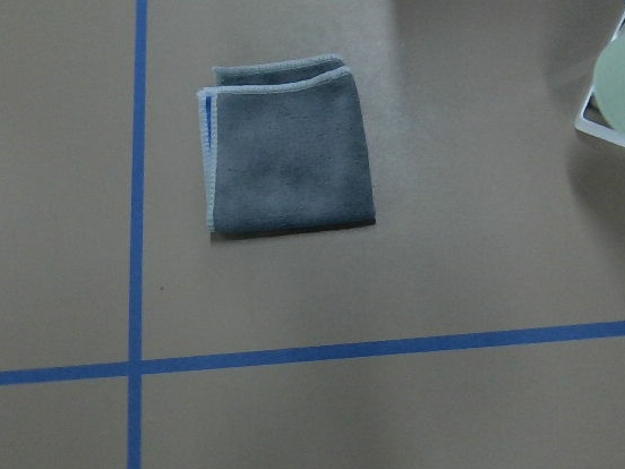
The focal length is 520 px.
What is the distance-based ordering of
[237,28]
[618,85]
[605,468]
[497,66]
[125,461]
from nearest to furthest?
[618,85], [605,468], [125,461], [497,66], [237,28]

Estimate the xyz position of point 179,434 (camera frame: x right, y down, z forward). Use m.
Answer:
(-0.093, 0.140, 0.367)

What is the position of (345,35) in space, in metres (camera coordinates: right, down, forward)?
(0.027, -0.161, 0.428)

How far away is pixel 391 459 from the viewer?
1.133 ft

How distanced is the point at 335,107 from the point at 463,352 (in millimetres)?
202

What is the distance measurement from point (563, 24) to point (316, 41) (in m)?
0.194

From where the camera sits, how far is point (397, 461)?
344mm

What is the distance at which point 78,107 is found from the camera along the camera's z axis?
0.443m

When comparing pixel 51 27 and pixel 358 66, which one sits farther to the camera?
pixel 51 27

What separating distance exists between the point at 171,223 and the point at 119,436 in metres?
0.158

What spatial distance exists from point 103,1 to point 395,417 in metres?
0.421

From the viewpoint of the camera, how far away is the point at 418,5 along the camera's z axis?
0.427m

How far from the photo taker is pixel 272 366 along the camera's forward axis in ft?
1.215

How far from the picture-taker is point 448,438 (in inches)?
13.54

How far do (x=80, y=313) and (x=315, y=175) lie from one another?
20.5cm

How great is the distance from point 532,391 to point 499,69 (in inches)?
9.45

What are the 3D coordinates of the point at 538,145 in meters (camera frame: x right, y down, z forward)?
(0.167, -0.066, 0.385)

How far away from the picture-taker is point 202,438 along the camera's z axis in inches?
14.34

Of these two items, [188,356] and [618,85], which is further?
[188,356]

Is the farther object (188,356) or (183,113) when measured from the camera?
(183,113)

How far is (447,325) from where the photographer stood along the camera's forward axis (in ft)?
1.188

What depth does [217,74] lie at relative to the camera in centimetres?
41.3

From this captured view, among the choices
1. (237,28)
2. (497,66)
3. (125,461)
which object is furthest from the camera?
(237,28)
